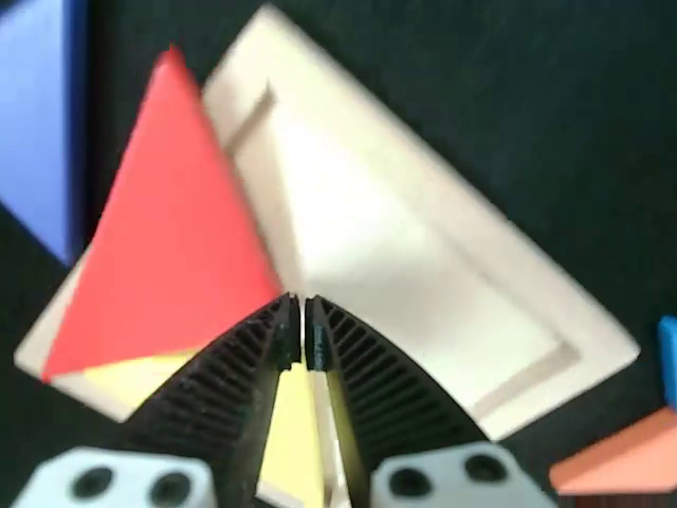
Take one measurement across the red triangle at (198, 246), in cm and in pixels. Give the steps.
Actual span ~ 4.4 cm
Edge pixels: (104, 212), (274, 274)
Span in the image = sqrt((274 - 104)**2 + (274 - 212)**2) = 181 px
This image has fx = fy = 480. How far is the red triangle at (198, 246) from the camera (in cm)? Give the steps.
Distance = focal length * actual span / span in the image = 480 * 4.4 / 181 = 11.7 cm
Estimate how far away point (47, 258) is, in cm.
12.9
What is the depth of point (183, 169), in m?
0.111
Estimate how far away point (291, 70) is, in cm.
10.2
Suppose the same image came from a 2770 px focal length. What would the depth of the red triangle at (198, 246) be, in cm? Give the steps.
Distance = focal length * actual span / span in the image = 2770 * 4.4 / 181 = 67.3 cm
